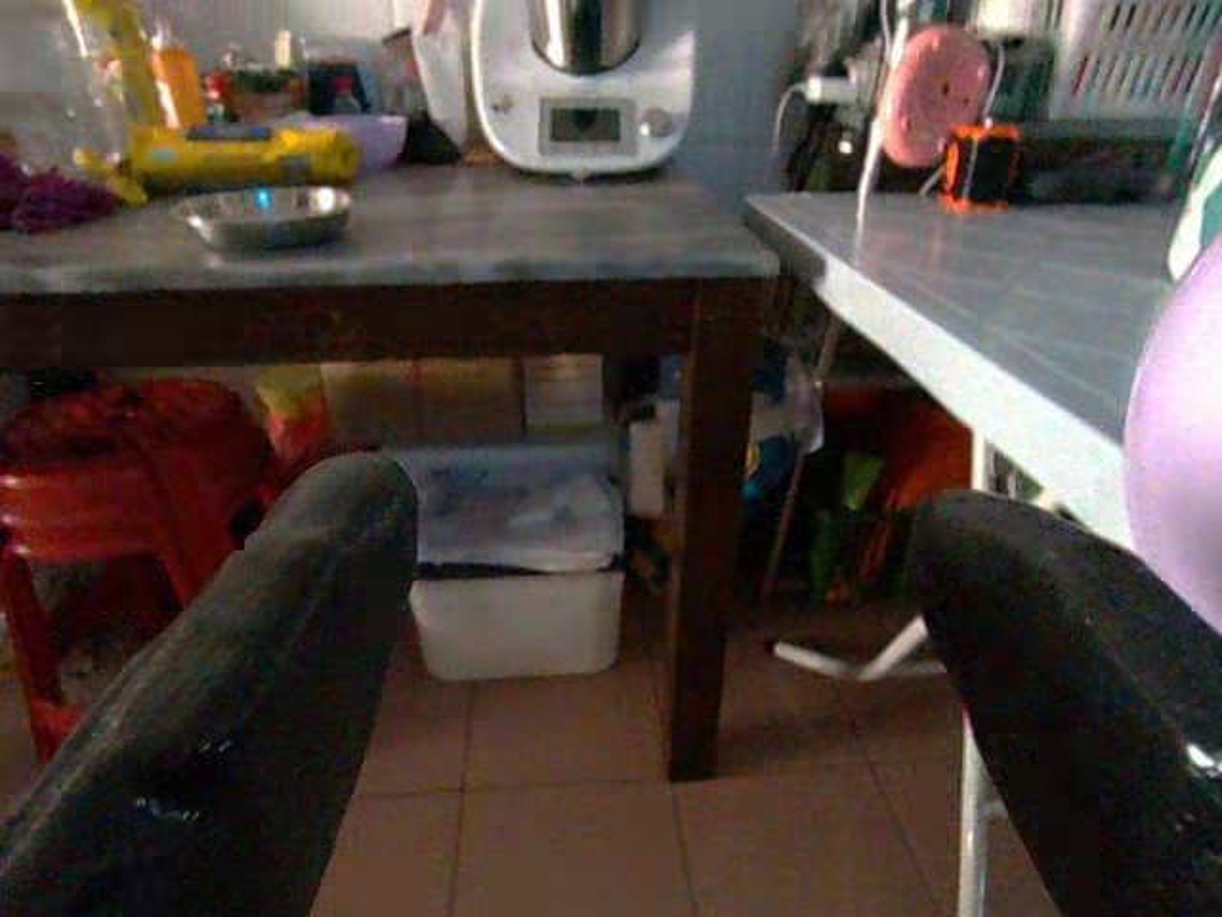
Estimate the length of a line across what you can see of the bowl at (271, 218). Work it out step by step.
Physical size ~ 13.8 cm
Edges: (182, 218), (348, 218)
Size in the image = 348 - 182 = 166 px
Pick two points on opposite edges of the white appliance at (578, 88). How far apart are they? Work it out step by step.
Physical size ~ 27.5 cm
Edges: (476, 88), (694, 88)
Size in the image = 694 - 476 = 218 px
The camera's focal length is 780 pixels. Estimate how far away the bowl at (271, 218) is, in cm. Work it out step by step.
Depth = focal length * physical size / size in the image = 780 * 13.8 / 166 = 64.8 cm
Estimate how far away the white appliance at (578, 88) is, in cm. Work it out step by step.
Depth = focal length * physical size / size in the image = 780 * 27.5 / 218 = 98.4 cm
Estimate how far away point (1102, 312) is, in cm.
52.5
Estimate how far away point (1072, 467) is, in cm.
37.0
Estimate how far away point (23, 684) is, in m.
0.958
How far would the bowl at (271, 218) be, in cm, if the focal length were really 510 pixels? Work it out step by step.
Depth = focal length * physical size / size in the image = 510 * 13.8 / 166 = 42.4 cm
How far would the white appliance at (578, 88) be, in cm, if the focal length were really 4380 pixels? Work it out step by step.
Depth = focal length * physical size / size in the image = 4380 * 27.5 / 218 = 552.5 cm
